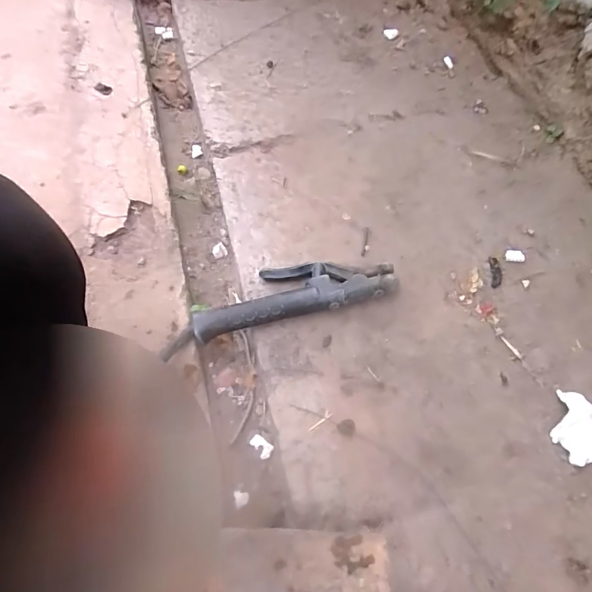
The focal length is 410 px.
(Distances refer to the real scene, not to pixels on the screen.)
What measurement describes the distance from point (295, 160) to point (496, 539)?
61.7cm

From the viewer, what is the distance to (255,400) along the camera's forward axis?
56.3 cm

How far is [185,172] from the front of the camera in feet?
2.507

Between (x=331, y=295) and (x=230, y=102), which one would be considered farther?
(x=230, y=102)

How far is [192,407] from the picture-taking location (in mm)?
541

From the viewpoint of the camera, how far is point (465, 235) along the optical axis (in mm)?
646

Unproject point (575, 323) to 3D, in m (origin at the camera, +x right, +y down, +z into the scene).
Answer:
(0.397, 0.039, 0.586)

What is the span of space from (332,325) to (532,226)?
0.365 m

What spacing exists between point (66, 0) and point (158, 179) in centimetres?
65.0

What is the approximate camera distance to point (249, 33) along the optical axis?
0.862 m

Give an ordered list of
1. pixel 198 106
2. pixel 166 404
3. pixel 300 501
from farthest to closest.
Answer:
pixel 198 106 > pixel 166 404 > pixel 300 501

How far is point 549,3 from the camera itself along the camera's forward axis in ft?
2.189

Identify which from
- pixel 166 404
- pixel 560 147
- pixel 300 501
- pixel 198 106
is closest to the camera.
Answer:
pixel 300 501

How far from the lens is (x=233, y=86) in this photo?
79.8cm

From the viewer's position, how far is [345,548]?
441 mm

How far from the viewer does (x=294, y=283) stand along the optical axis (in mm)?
604

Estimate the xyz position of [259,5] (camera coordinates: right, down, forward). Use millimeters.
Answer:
(-81, -636, 902)

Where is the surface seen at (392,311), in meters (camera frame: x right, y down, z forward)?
(0.138, 0.022, 0.587)

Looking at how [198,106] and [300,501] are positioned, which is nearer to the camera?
[300,501]

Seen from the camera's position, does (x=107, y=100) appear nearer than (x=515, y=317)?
No

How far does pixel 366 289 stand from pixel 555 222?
36.1 cm

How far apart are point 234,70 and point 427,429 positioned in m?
0.742

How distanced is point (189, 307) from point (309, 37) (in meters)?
0.660
